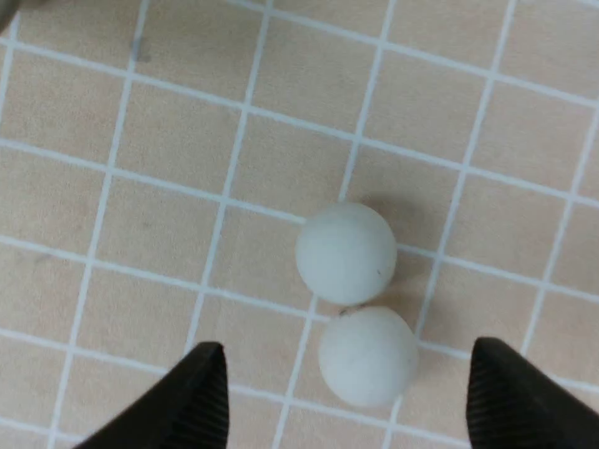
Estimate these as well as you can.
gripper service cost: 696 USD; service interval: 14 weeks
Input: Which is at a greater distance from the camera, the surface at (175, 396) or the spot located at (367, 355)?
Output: The farther one is the spot located at (367, 355).
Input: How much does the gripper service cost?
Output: 696 USD
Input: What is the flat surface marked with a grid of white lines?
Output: It looks like a tan tiled surface with pale lines between the square tiles.
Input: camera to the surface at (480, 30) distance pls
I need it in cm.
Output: 22.9 cm from the camera.
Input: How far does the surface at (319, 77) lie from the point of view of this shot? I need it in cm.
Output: That's 23.1 cm.
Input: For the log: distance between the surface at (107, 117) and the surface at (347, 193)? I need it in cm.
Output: Best guess: 10.1 cm.
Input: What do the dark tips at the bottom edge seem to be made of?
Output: Black rubber or plastic
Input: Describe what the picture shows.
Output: Two pale, round objects sit close together on a tan surface with a white grid, with dark gripper fingertips at the bottom of the view.
